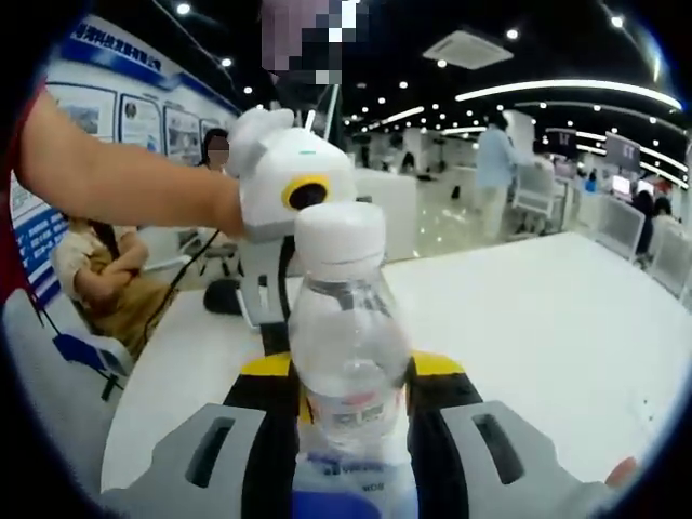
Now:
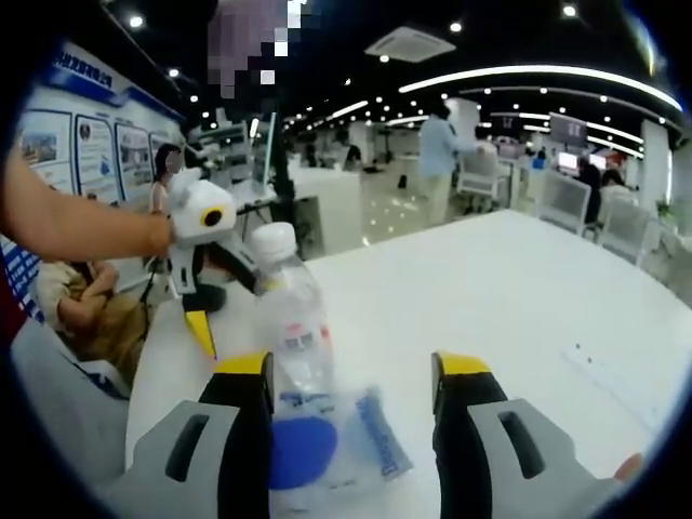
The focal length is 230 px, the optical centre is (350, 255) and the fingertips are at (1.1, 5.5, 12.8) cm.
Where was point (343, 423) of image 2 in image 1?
[389, 509]
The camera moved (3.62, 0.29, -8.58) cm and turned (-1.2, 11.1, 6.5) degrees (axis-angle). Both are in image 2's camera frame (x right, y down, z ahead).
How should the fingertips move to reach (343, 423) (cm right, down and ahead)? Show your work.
Same point in image 1: (389, 509)
Lens distortion: too large to triangulate
Estimated depth ~ 16.8 cm
Right of the camera ~ -0.7 cm
Down from the camera ~ 15.3 cm
Offset = (right, down, depth) - fingertips = (-0.7, 15.3, 16.8) - (1.1, 5.5, 12.8) = (-1.8, 9.8, 4.0) cm
Would the fingertips close on that exact spot? no
